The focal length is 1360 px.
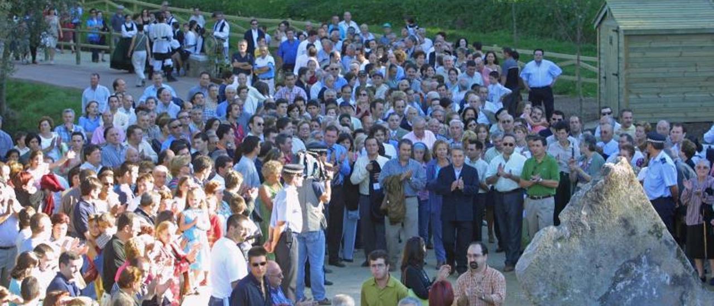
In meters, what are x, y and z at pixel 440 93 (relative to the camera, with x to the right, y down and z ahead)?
(1.35, -0.96, 22.14)

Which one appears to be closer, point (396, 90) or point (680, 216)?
point (680, 216)

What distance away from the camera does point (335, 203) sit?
56.5ft

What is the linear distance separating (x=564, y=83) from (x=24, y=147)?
1574 cm

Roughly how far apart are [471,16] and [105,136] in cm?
2155

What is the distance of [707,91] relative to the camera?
25.3 m

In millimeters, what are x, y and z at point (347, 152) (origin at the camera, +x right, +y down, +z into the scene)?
(-125, -4, 17453)

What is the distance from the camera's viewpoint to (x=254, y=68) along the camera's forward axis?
2488 centimetres

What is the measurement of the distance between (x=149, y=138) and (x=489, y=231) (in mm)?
4783

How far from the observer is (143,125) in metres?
18.7

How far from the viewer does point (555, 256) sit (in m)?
11.3

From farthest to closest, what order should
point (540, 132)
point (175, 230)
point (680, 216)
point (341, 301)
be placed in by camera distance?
point (540, 132), point (680, 216), point (175, 230), point (341, 301)

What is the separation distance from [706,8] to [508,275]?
11.0 metres

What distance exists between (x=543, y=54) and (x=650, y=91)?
2.28m

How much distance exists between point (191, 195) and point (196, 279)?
0.81m

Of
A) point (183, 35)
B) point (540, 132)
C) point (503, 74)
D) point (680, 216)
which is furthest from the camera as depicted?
point (183, 35)

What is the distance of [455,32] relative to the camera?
3722 centimetres

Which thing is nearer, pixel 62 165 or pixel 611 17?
pixel 62 165

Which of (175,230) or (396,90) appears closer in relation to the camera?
(175,230)

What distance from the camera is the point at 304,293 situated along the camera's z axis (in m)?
15.6

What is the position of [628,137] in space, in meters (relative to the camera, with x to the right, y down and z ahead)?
(3.42, -0.20, 17.17)

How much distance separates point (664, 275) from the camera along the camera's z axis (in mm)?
11422

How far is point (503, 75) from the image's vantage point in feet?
80.7
